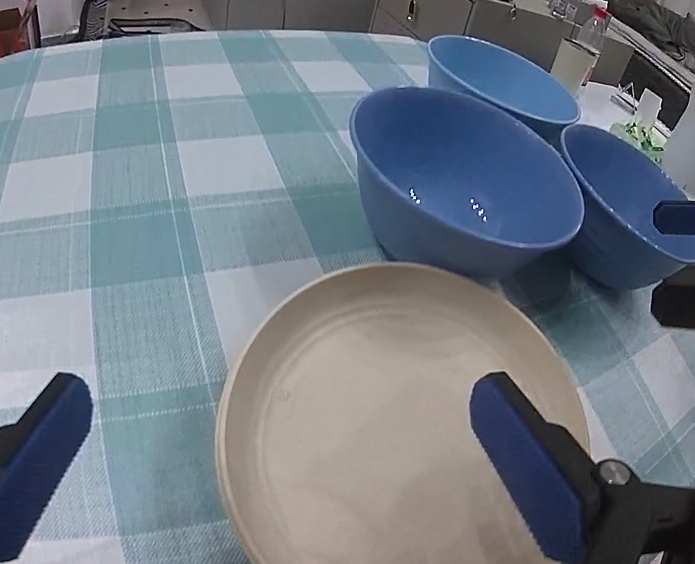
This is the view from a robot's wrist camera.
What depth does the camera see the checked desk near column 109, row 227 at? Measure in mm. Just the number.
283

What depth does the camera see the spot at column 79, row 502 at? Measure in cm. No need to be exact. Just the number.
17

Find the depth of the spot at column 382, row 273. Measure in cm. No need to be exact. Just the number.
25

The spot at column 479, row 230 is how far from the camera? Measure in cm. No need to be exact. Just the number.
34

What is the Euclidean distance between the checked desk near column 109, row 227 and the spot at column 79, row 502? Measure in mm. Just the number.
188

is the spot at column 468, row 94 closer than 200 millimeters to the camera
nope

